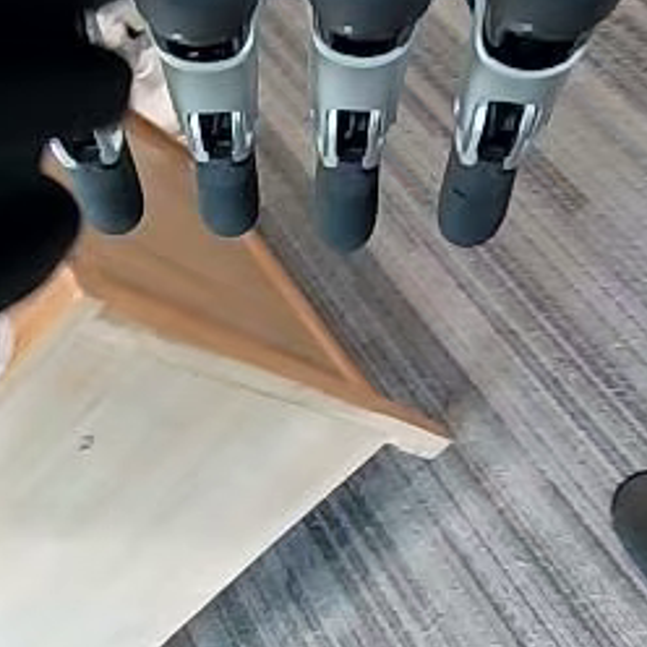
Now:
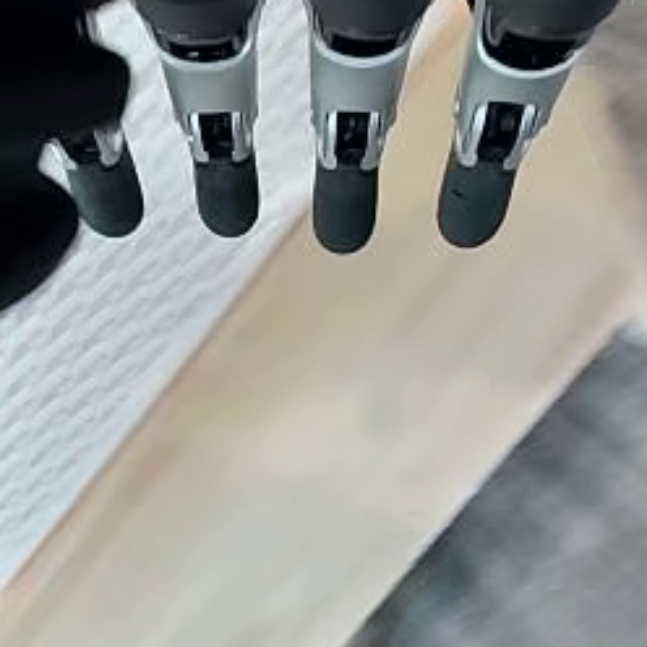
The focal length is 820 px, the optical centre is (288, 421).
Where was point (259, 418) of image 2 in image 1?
out of view
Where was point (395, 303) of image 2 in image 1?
[65, 523]
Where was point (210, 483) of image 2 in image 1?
out of view
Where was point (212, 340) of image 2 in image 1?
out of view
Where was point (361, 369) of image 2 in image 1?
[45, 562]
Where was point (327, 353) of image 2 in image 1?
out of view
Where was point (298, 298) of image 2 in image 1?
out of view
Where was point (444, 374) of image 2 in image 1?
[155, 538]
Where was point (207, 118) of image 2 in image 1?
on the gripper
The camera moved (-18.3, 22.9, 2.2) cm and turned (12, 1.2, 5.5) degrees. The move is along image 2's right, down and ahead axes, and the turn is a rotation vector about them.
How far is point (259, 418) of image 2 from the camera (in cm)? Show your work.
Same point in image 1: out of view, so can't triangulate
Depth by eye ~ 41.3 cm
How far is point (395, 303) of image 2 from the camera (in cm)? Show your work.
Same point in image 1: (65, 523)
Lens distortion: small
Corrected for the turn = (65, 523) rotated by (-12, -1.2, -5.5) degrees = (54, 729)
Disparity in y = 729 - 303 = 426 px
Pixels from centre = 729 - 421 = 308 px
Depth = (focal length * move down - pixels from centre * move ahead) / disparity = (820 * 22.9 - 308 * 2.2) / 426 = (18778 - 677.6) / 426 = 18100.4 / 426 = 42.5 cm
